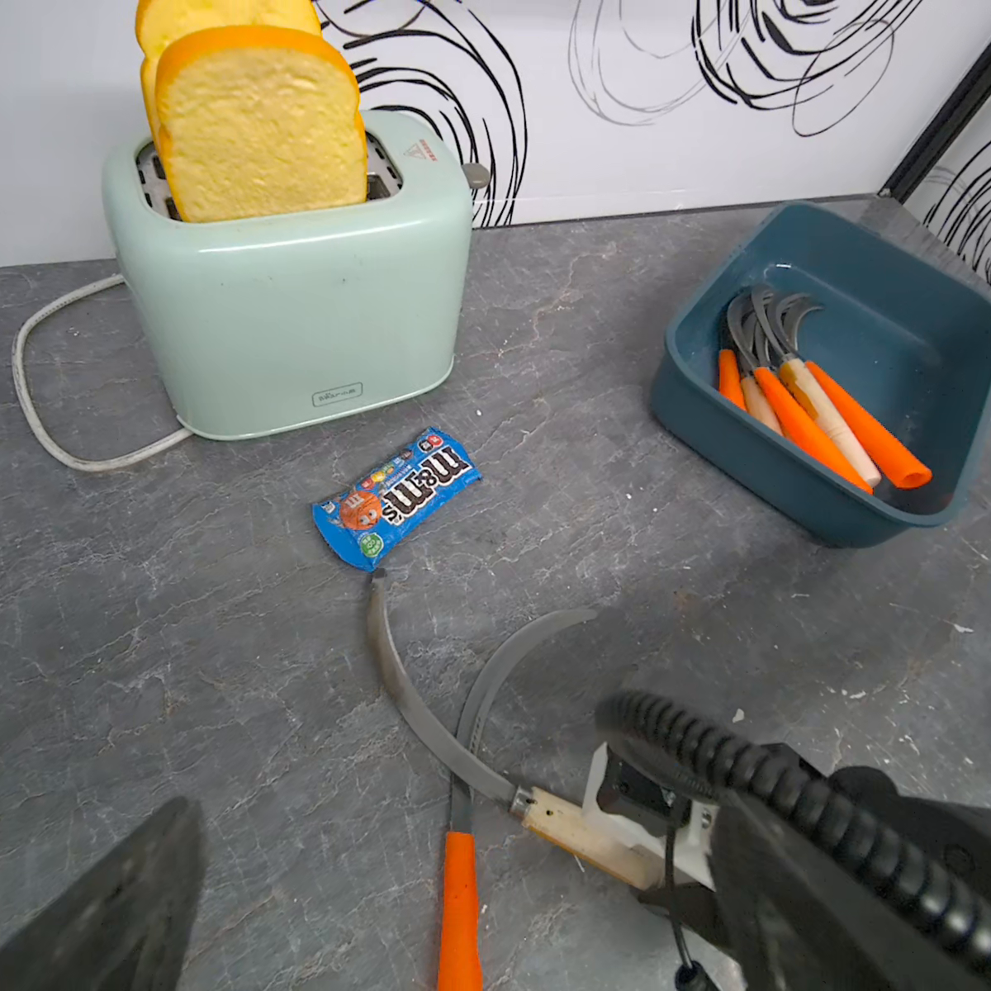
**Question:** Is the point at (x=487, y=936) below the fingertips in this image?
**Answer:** Yes.

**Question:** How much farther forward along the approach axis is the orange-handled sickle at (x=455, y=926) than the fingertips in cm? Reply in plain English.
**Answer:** Around 10.1 cm to go.

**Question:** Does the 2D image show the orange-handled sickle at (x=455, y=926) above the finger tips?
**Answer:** No.

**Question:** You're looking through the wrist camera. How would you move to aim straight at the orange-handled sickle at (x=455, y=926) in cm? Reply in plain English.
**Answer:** The move is 0.1 cm to the left and 22.7 cm down.

